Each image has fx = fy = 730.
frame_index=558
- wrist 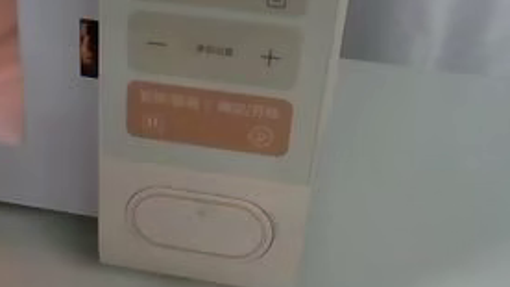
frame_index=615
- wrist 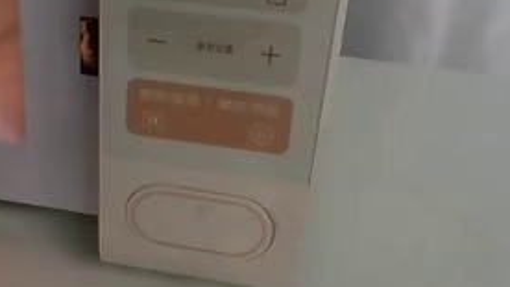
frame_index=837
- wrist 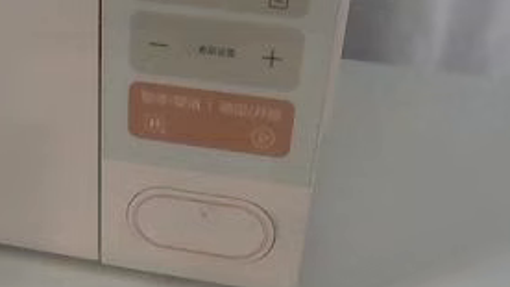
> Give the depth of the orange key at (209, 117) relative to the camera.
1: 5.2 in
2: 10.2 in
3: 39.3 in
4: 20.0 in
2
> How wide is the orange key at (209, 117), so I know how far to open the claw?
0.8 in
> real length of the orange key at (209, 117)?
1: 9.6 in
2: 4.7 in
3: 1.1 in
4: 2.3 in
4
